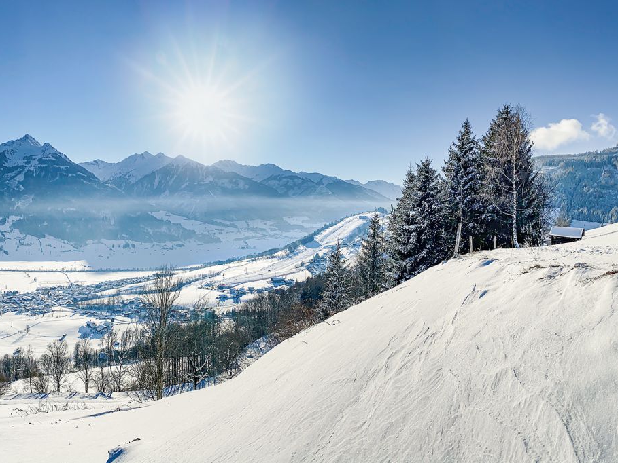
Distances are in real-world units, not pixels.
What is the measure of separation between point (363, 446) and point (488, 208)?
22.1 meters

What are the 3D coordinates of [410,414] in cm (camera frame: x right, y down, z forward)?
(115, 205, 330)

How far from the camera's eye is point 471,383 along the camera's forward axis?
3.28 metres

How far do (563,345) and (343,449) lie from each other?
2633 millimetres

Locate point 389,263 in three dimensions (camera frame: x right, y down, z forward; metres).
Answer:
(6.68, 2.67, 24.20)

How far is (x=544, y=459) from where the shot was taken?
2.41 m

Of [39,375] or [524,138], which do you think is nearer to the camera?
[524,138]

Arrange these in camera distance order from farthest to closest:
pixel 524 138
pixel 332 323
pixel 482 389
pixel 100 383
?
pixel 100 383 > pixel 524 138 > pixel 332 323 > pixel 482 389

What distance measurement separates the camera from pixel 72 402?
2258cm

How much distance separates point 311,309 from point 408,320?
32.8 meters

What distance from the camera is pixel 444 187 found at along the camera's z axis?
75.0ft

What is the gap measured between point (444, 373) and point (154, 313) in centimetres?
1769

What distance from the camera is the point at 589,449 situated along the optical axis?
2314 mm

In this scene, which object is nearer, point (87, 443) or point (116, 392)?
point (87, 443)

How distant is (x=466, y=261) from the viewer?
851cm

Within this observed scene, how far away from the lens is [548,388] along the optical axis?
2.82m

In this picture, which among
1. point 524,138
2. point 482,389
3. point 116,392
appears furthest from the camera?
point 116,392

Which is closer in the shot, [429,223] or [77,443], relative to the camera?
[77,443]

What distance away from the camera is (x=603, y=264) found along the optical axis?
16.5 feet

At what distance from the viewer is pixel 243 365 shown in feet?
146

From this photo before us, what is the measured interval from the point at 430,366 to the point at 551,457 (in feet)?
4.93

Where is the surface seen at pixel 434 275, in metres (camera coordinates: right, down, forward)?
(3.81, 1.33, 8.85)

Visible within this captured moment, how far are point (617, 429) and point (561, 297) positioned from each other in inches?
71.4
